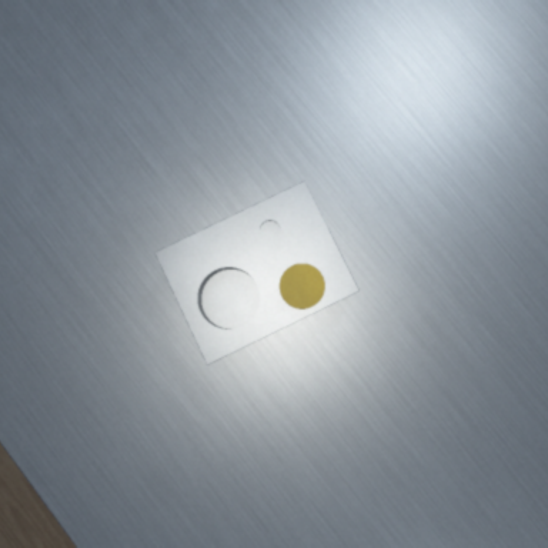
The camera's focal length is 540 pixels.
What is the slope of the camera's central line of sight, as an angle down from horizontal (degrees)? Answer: 85
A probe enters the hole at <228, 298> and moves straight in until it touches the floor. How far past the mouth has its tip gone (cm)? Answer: 2.3
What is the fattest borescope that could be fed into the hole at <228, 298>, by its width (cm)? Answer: 5.0
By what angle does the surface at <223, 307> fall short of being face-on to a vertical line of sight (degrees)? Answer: 0
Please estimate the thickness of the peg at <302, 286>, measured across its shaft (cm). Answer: 3.6
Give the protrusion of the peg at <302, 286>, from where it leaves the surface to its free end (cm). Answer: 1.0
